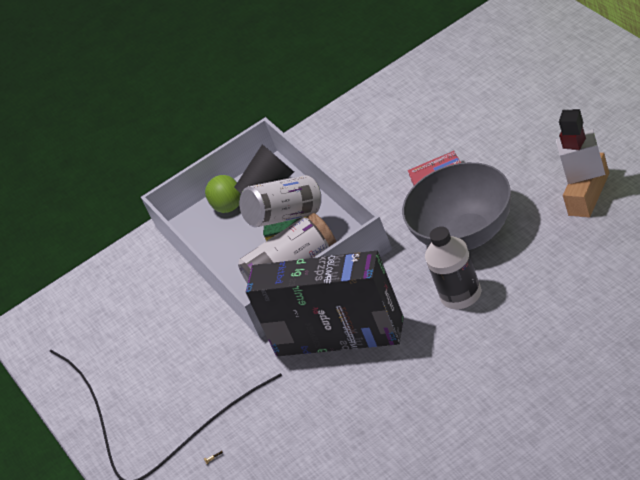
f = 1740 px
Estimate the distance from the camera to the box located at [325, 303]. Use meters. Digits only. 2.60
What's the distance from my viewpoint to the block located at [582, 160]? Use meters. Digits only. 2.68
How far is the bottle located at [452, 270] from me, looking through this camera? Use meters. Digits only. 2.60
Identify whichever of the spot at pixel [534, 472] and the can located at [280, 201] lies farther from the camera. can located at [280, 201]
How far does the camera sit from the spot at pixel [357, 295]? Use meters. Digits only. 2.58
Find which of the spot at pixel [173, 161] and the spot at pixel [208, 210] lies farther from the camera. spot at pixel [173, 161]
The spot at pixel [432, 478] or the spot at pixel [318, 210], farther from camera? spot at pixel [318, 210]
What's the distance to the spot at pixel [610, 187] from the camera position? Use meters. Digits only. 2.75
